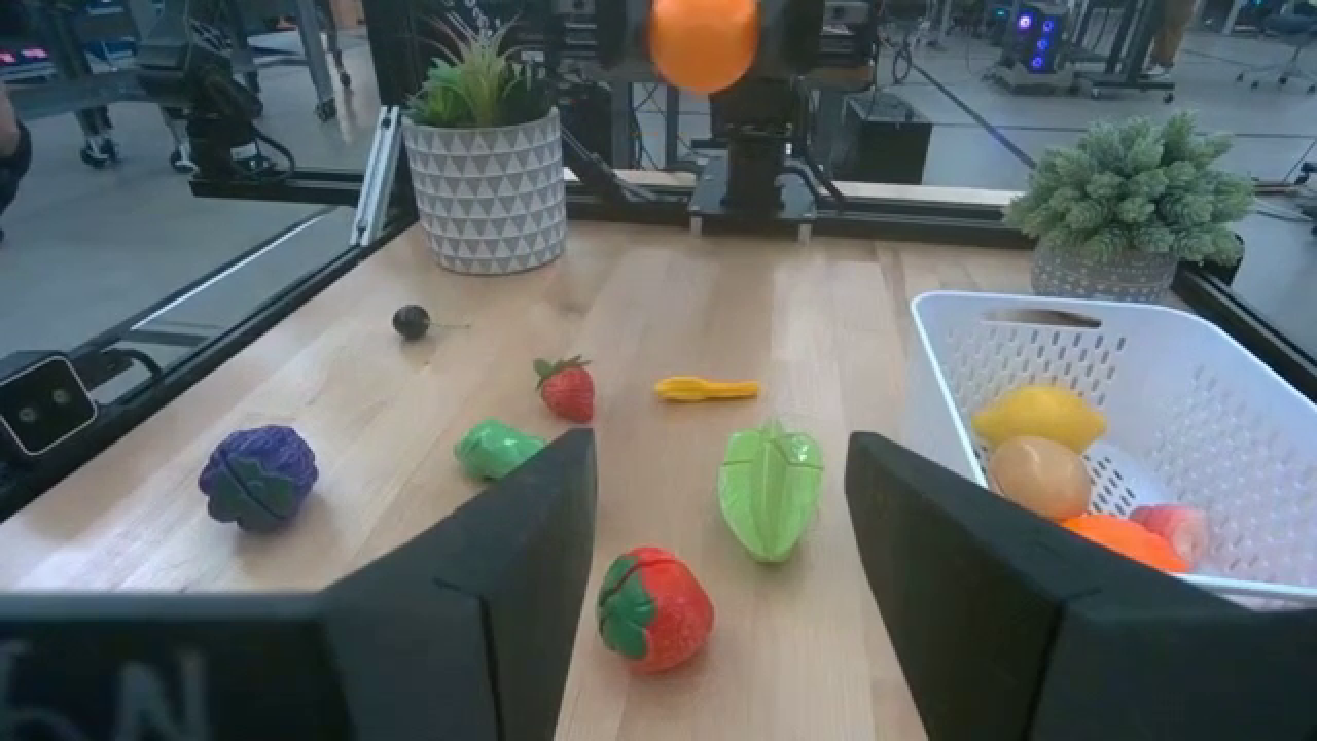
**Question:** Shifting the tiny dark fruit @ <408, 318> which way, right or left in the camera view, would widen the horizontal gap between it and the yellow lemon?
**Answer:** Left

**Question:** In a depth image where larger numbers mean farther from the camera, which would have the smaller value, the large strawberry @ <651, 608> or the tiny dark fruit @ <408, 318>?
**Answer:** The large strawberry

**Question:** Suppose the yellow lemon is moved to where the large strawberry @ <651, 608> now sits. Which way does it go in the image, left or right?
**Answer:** Left

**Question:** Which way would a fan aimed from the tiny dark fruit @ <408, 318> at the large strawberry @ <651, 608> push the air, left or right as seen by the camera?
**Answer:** Right

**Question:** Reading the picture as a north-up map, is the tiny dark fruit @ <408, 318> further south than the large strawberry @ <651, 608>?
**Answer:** No

